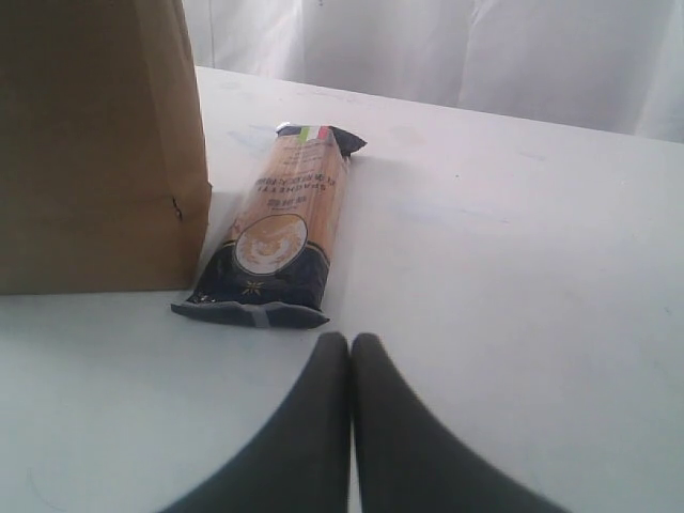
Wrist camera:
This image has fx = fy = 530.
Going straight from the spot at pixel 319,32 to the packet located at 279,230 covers 47.4 cm.
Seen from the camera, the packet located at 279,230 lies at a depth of 39.1 cm.
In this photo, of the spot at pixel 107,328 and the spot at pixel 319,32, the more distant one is the spot at pixel 319,32.
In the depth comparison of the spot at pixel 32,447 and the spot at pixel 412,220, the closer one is the spot at pixel 32,447.
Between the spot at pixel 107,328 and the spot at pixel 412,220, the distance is 25.8 cm.
